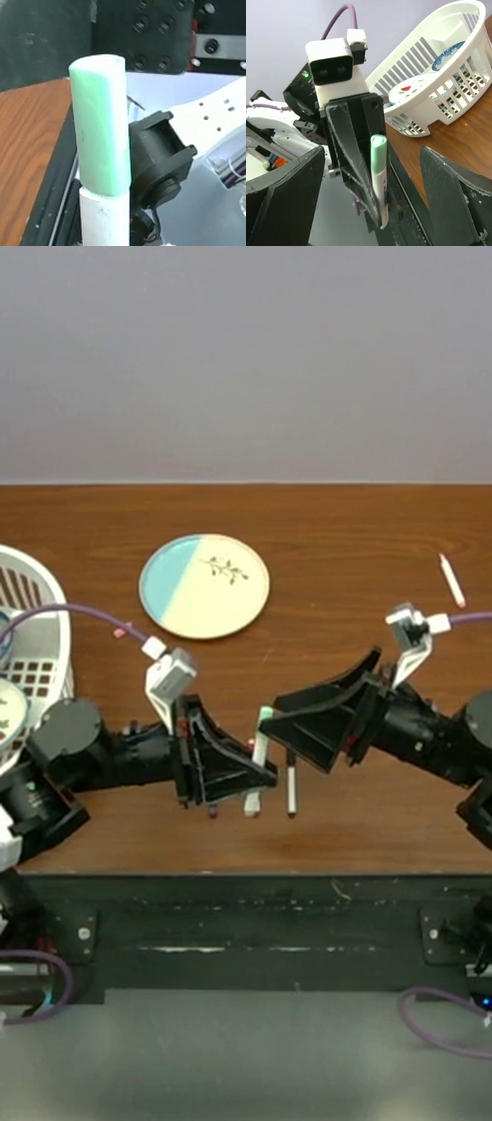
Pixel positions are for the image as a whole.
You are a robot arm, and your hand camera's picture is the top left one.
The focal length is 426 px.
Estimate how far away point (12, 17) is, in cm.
11.5
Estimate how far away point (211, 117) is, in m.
0.460
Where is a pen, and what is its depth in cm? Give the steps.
Location: (105, 228)
Opposite edges: (81, 232), (128, 229)
Size in pixels = √((128 - 81)² + (232 - 229)²) = 47 px
True size ≈ 1.2 cm
Depth = focal length × true size / size in pixels = 426 × 1.2 / 47 = 10.9 cm
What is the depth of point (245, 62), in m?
0.173
